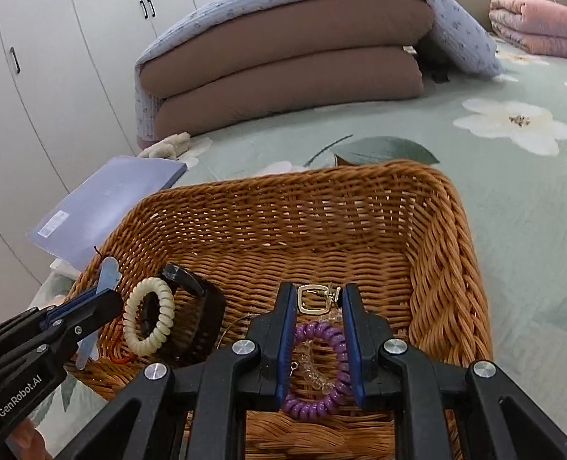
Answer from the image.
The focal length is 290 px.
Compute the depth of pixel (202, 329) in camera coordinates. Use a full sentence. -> From the viewpoint of this photo, pixel (202, 329) is 16.9 cm away.
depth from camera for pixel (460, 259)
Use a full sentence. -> Seen from the camera, pixel (460, 259) lies at a depth of 11.9 cm.
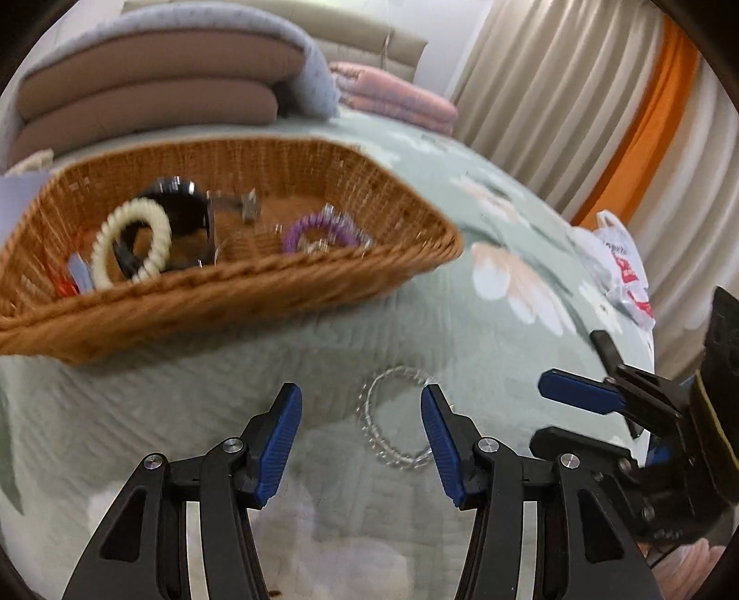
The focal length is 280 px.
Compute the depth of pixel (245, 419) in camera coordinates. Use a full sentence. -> From the viewpoint of this photo, pixel (245, 419) is 12.1 cm away.
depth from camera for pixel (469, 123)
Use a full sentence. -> Seen from the camera, pixel (469, 123) lies at a depth of 165.2 cm.
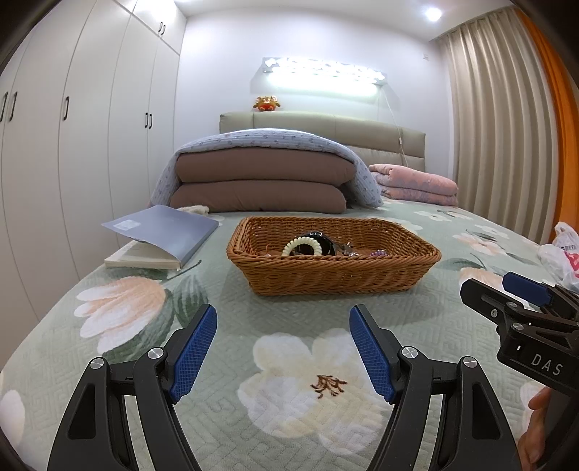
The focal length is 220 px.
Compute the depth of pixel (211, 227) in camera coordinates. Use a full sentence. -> From the viewpoint of this photo, pixel (211, 227) is 51.5 cm away.
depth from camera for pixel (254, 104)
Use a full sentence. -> Seen from the camera, pixel (254, 104) lies at a depth of 168.9 cm.
